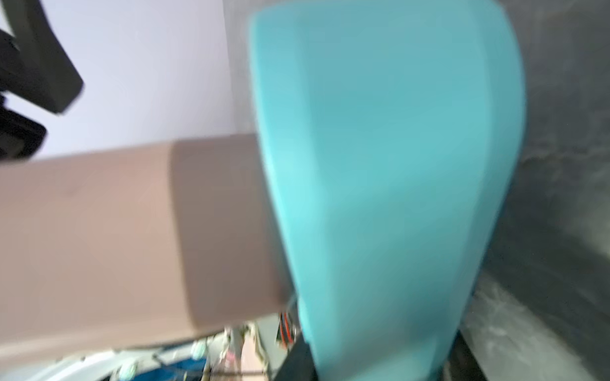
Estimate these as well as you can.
If you stretched a string from the point at 521,276 straight to the point at 135,107, how long would it be?
1. 94.0 cm
2. 61.9 cm
=> 2. 61.9 cm
If you stretched a string from the point at 585,155 straight to the point at 581,258, how long would it be?
1. 4.8 cm
2. 2.5 cm
=> 2. 2.5 cm
If you stretched a string from the point at 454,369 straight to the point at 154,108, how long would it be?
1. 61.6 cm
2. 11.7 cm
3. 20.3 cm
4. 35.4 cm
=> 1. 61.6 cm
I'd like the distance from the camera to the point at 540,355.
1. 15.7 cm
2. 9.4 cm
=> 2. 9.4 cm
Does the point at 521,276 sit beyond the 7.4 cm mark from the camera?
1. No
2. Yes
=> 2. Yes
Give me the range from the camera to the point at 135,107.
1. 40.5 cm
2. 59.5 cm
=> 2. 59.5 cm
